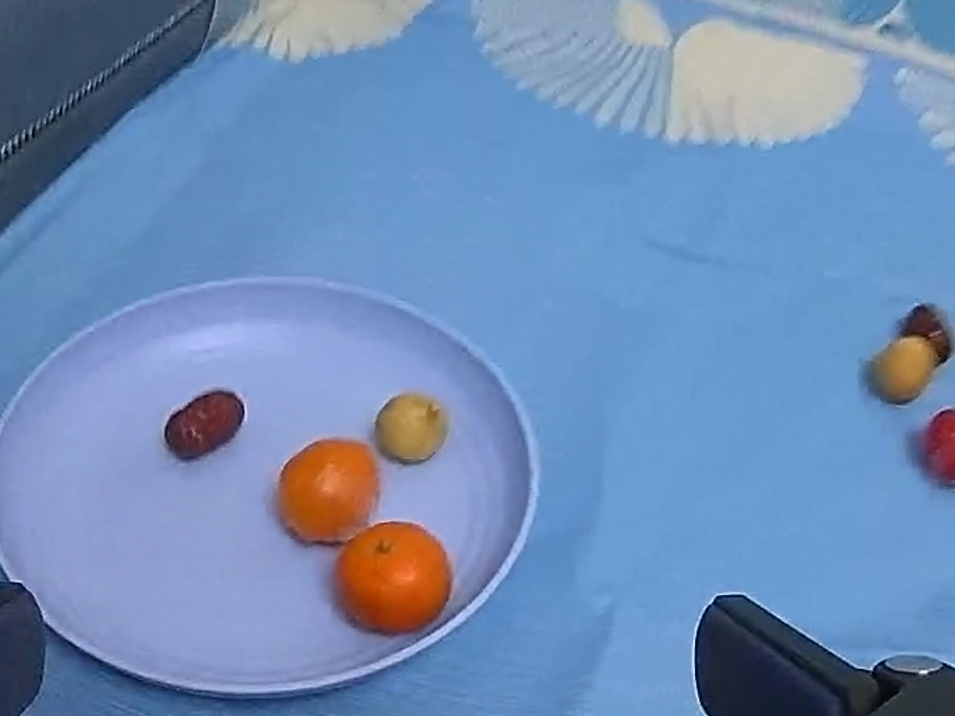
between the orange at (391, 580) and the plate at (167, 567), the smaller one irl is the orange.
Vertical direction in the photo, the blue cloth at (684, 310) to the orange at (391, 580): down.
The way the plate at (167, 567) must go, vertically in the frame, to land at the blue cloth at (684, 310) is up.
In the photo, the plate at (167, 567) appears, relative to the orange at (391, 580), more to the left.
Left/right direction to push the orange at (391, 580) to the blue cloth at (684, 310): right.
